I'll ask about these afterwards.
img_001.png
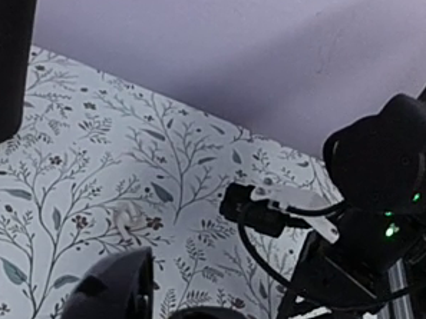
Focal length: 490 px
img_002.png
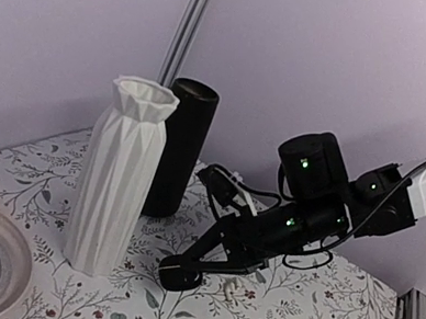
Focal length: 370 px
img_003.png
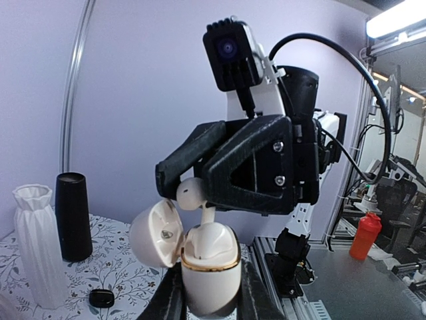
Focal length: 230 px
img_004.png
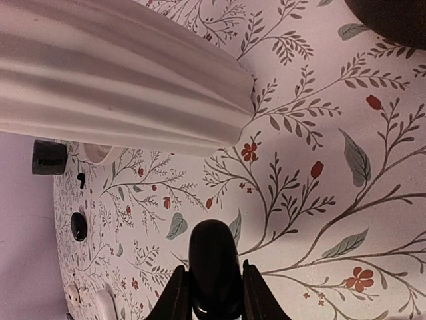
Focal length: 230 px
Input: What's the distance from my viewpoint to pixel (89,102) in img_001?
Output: The depth is 24 inches.
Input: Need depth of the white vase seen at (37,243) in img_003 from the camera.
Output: About 11 inches from the camera.
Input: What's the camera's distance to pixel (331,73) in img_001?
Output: Roughly 27 inches.
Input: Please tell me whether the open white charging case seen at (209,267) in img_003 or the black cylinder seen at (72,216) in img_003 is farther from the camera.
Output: It would be the black cylinder.
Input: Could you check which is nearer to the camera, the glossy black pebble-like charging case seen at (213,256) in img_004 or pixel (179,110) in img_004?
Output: The nearer one is the glossy black pebble-like charging case seen at (213,256) in img_004.
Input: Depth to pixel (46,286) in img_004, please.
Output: 22 inches.
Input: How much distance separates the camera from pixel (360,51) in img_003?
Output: 25 inches from the camera.
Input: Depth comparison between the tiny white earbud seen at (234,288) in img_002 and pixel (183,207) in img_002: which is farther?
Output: Pixel (183,207) in img_002 is the more distant one.
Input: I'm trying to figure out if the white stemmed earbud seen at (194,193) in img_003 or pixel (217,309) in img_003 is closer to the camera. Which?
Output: Pixel (217,309) in img_003 is nearer the lens.
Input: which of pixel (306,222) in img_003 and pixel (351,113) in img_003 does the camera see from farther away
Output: It's pixel (351,113) in img_003.
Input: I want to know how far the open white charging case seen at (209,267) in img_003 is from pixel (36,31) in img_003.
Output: 29 inches or so.
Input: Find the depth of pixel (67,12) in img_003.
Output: Estimated at 21 inches.
